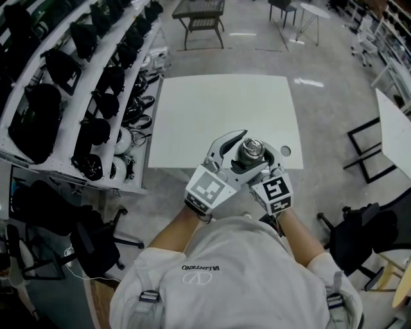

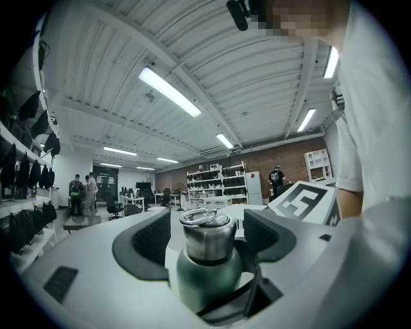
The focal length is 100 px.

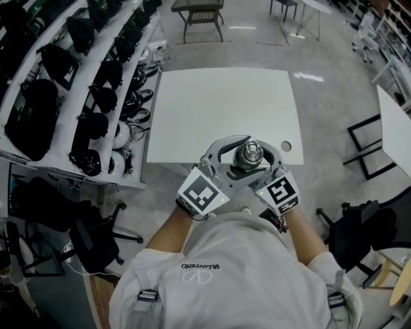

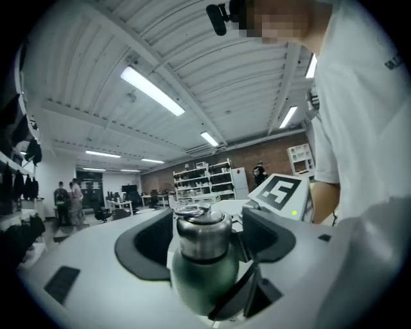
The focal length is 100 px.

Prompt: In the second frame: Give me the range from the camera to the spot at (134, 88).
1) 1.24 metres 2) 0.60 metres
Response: 1) 1.24 metres

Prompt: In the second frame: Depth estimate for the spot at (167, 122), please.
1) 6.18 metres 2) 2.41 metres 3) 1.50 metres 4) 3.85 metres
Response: 2) 2.41 metres

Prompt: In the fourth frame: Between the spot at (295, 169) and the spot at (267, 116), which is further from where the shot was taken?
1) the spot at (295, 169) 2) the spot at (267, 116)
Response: 1) the spot at (295, 169)

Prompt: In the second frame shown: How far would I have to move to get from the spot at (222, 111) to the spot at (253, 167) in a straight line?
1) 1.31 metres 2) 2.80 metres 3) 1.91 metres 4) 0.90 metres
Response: 2) 2.80 metres

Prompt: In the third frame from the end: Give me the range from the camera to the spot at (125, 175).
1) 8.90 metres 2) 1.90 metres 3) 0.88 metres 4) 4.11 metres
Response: 4) 4.11 metres

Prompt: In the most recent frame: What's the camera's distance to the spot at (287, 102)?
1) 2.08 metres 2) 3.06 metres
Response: 1) 2.08 metres

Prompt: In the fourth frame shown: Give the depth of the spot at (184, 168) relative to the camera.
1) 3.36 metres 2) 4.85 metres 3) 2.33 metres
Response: 2) 4.85 metres

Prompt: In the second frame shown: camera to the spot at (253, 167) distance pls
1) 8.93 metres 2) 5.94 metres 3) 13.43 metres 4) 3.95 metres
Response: 4) 3.95 metres

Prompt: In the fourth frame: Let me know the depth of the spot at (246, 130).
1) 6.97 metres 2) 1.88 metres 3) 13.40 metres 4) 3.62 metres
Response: 4) 3.62 metres

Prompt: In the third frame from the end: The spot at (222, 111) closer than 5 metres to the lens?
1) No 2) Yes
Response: 2) Yes

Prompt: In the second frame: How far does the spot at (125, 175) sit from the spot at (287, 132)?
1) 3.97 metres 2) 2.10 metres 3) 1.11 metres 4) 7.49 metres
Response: 4) 7.49 metres

